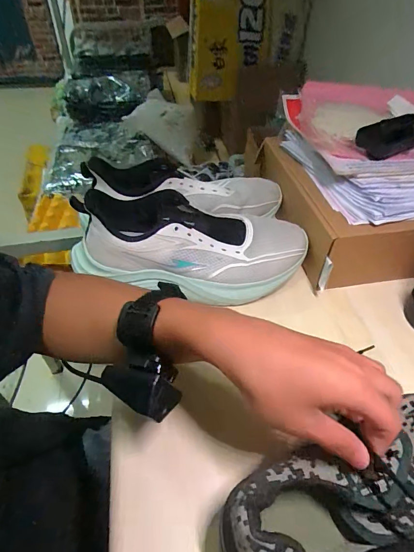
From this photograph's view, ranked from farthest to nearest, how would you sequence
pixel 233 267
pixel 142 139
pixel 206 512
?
pixel 142 139, pixel 233 267, pixel 206 512

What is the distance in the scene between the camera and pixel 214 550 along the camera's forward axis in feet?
0.846

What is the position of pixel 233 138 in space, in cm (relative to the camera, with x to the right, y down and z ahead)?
(10.7, -55.7, 139.0)

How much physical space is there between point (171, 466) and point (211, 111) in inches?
50.29

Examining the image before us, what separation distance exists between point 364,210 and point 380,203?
1.9 cm

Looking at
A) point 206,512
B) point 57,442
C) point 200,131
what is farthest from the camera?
point 200,131

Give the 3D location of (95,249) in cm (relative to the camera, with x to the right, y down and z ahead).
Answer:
(-12.5, -2.9, 38.1)

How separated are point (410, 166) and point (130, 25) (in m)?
2.310

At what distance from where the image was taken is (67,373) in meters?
1.206

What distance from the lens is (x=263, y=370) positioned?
0.725ft

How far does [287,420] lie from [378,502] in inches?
3.65

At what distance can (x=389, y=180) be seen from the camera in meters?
0.416

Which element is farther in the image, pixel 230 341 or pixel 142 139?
pixel 142 139

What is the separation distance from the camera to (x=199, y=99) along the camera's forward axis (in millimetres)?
1260

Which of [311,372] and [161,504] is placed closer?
[311,372]

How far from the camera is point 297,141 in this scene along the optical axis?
511mm

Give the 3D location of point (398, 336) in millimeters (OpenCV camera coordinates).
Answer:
(222, 70, 395)

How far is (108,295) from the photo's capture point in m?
0.303

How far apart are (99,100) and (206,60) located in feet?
2.088

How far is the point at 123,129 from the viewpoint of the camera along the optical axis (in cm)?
133.6

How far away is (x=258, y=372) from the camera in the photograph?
22.1cm

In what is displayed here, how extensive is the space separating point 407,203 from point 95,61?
6.123 ft
